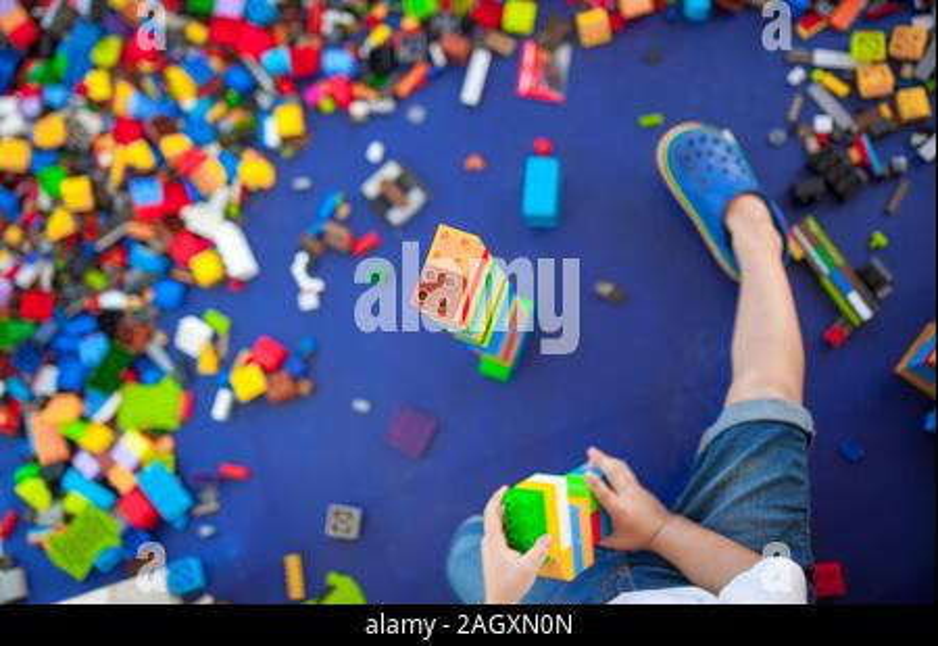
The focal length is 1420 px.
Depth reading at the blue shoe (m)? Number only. 1.4
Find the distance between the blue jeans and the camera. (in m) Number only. 1.2
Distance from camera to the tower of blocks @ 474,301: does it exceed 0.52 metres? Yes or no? yes
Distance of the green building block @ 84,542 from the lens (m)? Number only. 1.4
